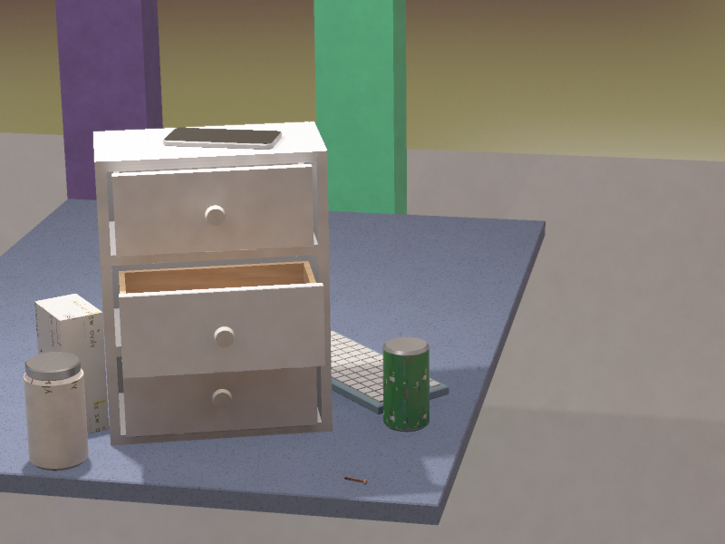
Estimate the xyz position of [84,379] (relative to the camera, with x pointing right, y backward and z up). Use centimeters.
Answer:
(-39.1, -280.0, -15.1)

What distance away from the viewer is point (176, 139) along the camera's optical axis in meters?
2.731

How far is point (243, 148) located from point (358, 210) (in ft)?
7.237

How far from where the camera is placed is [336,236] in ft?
12.118

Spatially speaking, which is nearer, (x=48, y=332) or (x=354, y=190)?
(x=48, y=332)

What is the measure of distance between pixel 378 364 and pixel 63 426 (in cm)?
55.1

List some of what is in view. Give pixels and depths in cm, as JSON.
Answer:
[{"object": "phone", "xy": [223, 138], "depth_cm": 273.3}]

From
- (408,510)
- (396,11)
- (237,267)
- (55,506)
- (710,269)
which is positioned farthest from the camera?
(710,269)

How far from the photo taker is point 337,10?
4757mm

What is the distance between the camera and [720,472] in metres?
4.602

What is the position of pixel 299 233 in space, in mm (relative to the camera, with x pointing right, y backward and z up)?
(-86, -2714, 53)

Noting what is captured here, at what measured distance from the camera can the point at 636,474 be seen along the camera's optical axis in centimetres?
459.8

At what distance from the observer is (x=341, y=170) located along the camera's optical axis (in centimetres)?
488.3

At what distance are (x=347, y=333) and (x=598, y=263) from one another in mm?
2954

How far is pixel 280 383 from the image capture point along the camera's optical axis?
2780 millimetres

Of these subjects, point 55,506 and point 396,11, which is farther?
point 396,11

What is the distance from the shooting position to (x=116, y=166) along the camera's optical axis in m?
2.662

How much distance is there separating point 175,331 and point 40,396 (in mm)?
213
